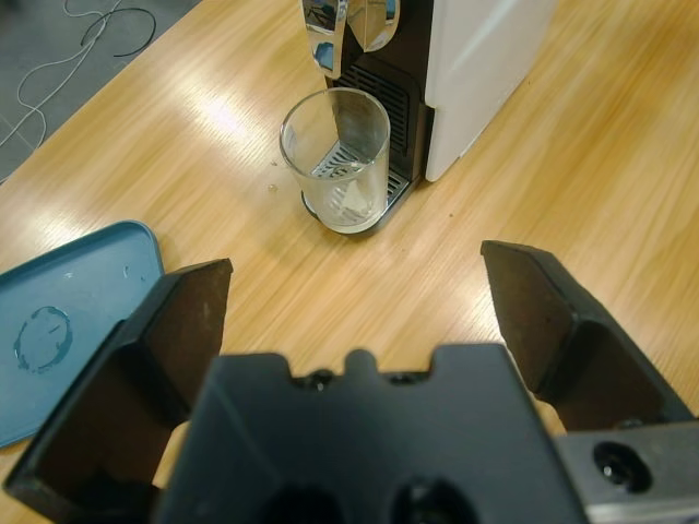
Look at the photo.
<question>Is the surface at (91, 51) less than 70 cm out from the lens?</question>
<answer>No.</answer>
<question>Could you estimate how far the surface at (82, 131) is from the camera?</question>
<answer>About 38.1 cm.</answer>
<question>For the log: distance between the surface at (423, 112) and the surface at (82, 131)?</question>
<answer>About 41.3 cm.</answer>
